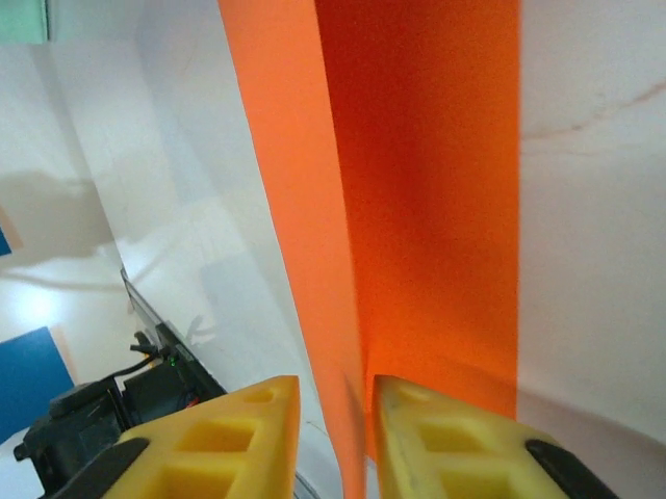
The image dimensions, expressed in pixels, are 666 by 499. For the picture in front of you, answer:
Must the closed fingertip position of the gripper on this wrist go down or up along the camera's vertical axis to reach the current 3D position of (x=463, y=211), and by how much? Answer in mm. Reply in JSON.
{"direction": "up", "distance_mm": 42}

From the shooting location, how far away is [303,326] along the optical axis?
18.0cm

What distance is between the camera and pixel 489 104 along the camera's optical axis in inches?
3.18

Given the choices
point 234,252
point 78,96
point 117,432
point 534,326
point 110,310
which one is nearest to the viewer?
point 534,326

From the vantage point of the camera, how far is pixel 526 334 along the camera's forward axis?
0.093m

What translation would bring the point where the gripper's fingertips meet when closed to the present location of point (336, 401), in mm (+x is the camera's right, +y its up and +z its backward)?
(1, -32, -81)

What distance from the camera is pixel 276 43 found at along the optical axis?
12.8cm

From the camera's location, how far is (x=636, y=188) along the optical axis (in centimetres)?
6.6

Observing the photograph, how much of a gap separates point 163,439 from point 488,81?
0.086 meters

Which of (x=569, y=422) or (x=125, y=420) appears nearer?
(x=569, y=422)

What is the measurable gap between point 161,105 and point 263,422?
0.737 feet

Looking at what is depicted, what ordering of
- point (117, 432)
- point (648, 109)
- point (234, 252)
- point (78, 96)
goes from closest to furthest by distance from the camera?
1. point (648, 109)
2. point (234, 252)
3. point (117, 432)
4. point (78, 96)

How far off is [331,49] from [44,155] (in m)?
0.621

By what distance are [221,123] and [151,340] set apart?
52.4cm

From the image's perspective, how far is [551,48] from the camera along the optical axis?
0.069 m

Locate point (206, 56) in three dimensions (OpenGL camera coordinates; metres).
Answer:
(-0.053, 0.082, -0.172)

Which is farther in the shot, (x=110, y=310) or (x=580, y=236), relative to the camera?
(x=110, y=310)

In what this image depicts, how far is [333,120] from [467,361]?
76 millimetres

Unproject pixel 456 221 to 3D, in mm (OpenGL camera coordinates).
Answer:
(30, 7, -96)

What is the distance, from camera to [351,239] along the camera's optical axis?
12.9cm

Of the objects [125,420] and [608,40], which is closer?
[608,40]

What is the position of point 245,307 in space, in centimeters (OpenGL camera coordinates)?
(-5.1, -3.4, -24.3)

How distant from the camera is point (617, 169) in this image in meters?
0.068

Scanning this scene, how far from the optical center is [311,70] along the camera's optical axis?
118 mm

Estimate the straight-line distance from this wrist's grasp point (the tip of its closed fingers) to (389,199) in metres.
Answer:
0.052

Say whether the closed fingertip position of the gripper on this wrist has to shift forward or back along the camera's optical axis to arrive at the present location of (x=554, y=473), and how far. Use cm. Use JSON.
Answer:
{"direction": "back", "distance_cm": 3.8}

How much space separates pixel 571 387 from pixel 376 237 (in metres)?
0.060
